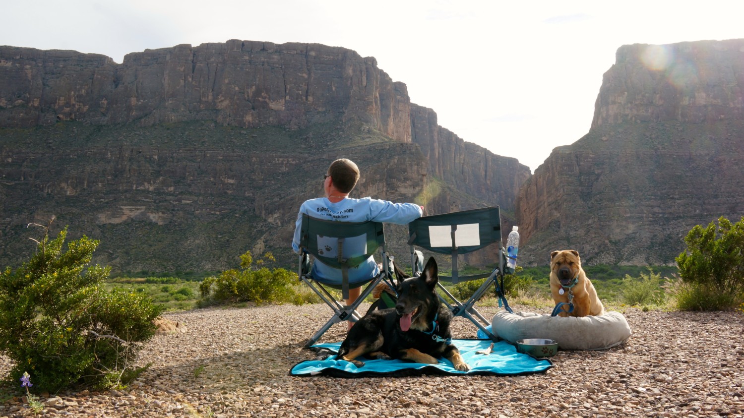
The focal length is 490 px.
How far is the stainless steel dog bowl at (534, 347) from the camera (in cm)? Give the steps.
Opposite edges: (517, 347), (558, 347)
Physical size: about 37.5 cm
Size in pixels = 558 - 517 = 41 px
Distance = focal length * physical size / size in pixels = 490 * 37.5 / 41 = 448.2 cm
